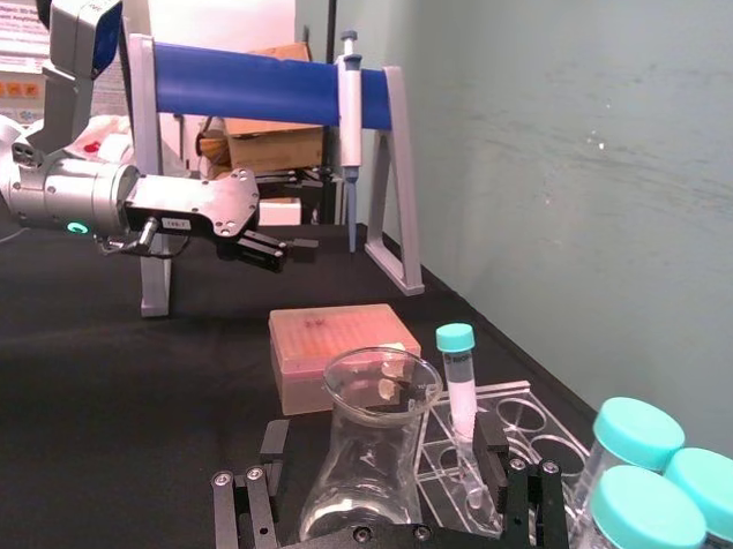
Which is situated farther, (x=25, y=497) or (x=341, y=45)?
(x=341, y=45)

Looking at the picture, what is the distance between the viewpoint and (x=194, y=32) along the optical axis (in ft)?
7.507

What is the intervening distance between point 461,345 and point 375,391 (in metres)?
0.092

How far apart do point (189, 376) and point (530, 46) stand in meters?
0.814

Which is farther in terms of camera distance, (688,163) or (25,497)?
(688,163)

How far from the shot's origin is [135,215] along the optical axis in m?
0.351

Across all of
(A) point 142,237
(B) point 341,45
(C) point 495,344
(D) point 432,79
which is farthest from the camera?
(B) point 341,45

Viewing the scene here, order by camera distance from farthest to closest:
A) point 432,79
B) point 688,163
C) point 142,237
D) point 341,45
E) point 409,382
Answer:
1. point 341,45
2. point 432,79
3. point 688,163
4. point 142,237
5. point 409,382

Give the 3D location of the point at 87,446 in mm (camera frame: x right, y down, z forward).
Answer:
(-198, 123, 318)

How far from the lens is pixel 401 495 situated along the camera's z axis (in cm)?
18.5

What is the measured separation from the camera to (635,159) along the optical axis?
0.659 m

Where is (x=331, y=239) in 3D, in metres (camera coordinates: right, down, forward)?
(-0.059, -0.060, 0.773)

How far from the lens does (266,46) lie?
2.437 metres

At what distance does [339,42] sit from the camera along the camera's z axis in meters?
1.776

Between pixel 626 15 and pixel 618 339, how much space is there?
1.588 feet

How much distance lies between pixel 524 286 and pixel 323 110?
57.0 cm

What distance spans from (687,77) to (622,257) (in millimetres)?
254

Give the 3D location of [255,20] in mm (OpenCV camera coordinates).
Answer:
(-584, -1343, 2375)

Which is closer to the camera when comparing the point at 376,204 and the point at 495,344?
the point at 495,344

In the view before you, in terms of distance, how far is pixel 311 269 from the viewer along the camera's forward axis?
64.8 centimetres

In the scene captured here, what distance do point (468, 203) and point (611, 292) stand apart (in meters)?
0.425

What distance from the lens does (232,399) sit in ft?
1.244

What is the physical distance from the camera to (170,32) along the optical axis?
2249 millimetres
